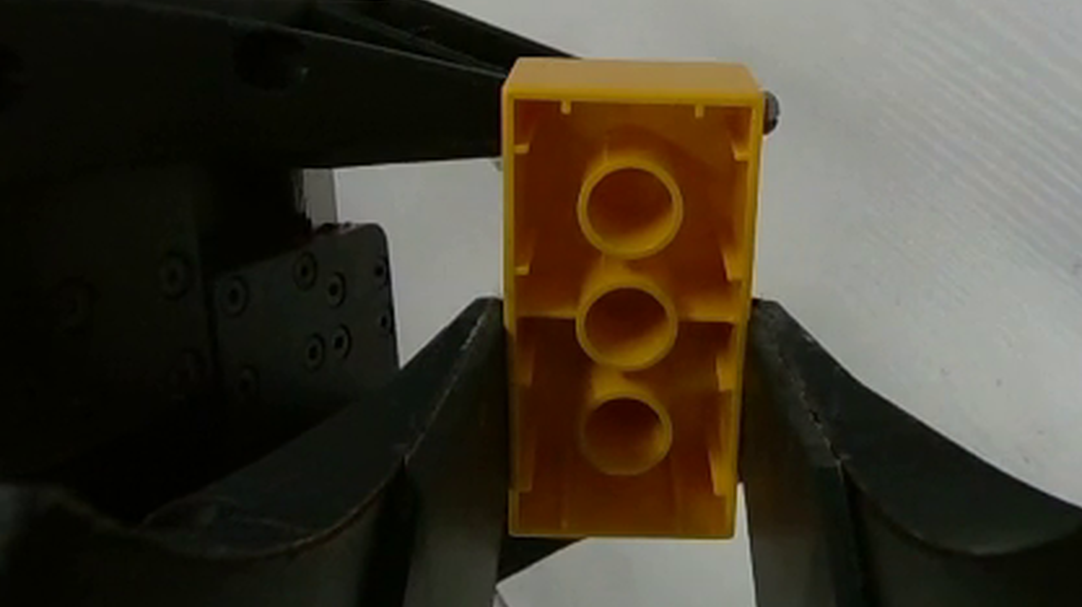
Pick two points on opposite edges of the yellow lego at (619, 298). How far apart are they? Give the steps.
Real size ≈ 3.1 cm
Edge pixels: (507, 298), (751, 298)
Apparent size = 751 - 507 = 244 px
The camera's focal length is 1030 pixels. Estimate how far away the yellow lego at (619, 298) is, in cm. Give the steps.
Depth = focal length * real size / apparent size = 1030 * 3.1 / 244 = 13.1 cm
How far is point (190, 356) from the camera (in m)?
0.15
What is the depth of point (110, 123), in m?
0.12
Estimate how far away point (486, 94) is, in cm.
14.7
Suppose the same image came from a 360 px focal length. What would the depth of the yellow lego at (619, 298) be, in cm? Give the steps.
Depth = focal length * real size / apparent size = 360 * 3.1 / 244 = 4.6 cm
